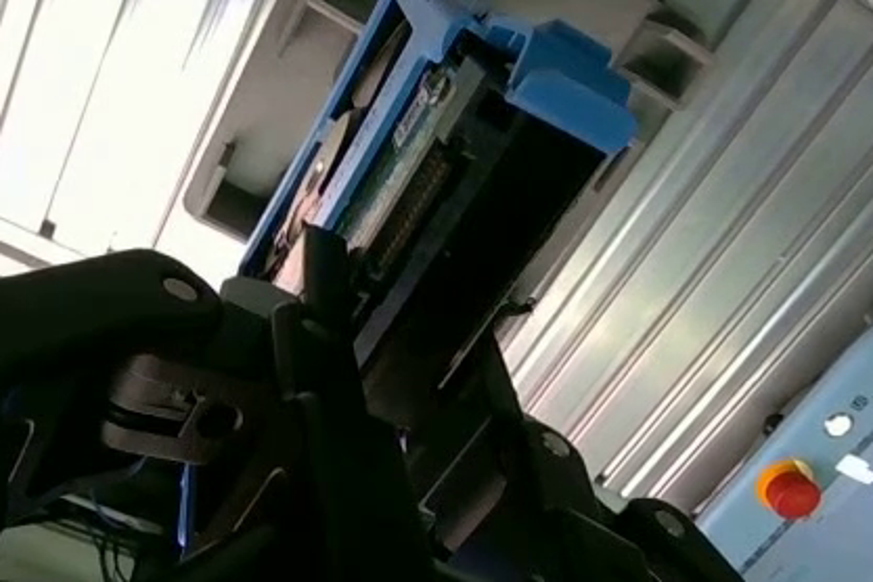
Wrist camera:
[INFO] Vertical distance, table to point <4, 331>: 15.0 in
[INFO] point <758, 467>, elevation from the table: 1.6 in
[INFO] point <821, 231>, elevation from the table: 0.0 in
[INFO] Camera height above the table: 18.1 in
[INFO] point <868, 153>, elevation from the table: 0.0 in
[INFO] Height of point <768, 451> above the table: 1.5 in
